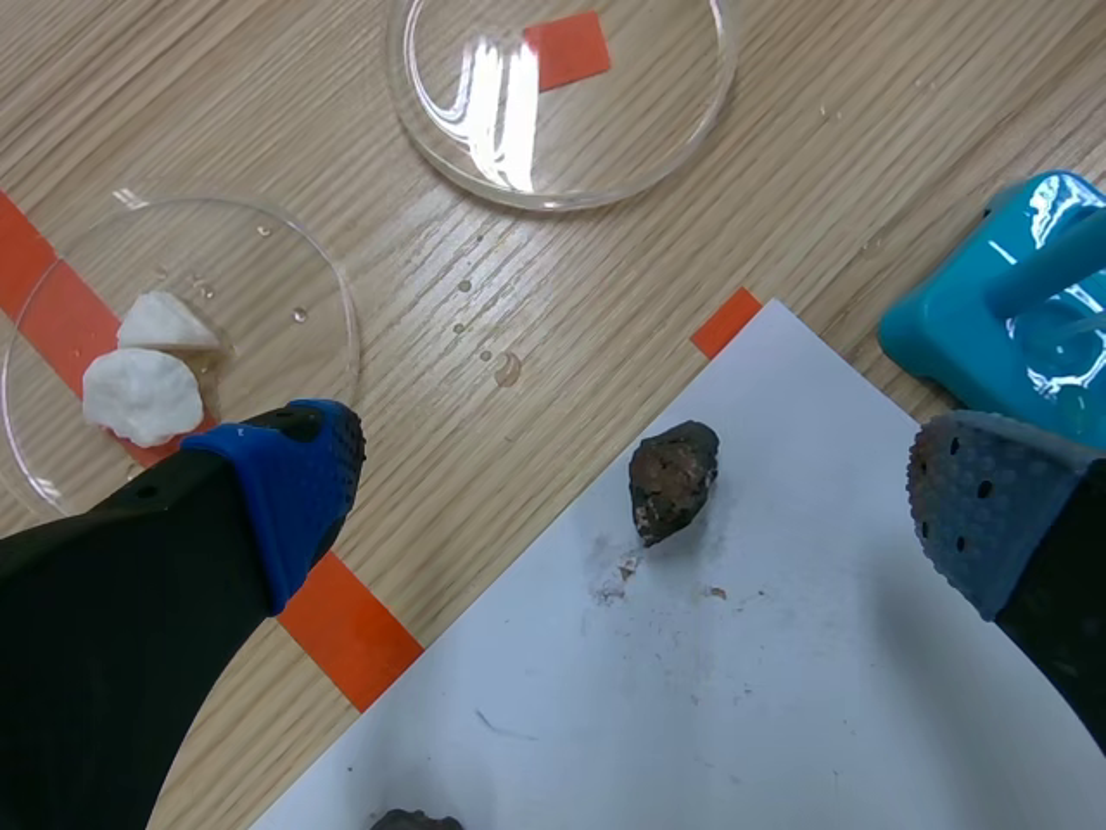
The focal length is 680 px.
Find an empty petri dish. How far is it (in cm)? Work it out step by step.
Pixel: (553, 85)
Edges: (396, 105), (721, 105)
Span in the image = 721 - 396 = 325 px
Real span ~ 8.6 cm
Distance from the camera = focal length * real span / span in the image = 680 * 8.6 / 325 = 18.0 cm
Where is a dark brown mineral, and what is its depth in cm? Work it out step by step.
Pixel: (671, 481)
Edges: (673, 427), (673, 533)
Span in the image = 533 - 427 = 106 px
Real span ~ 2.3 cm
Distance from the camera = focal length * real span / span in the image = 680 * 2.3 / 106 = 14.8 cm
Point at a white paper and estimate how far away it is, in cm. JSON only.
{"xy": [726, 692], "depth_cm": 15.1}
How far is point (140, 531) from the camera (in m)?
0.071
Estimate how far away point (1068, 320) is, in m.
0.149
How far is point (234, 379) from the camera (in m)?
0.168
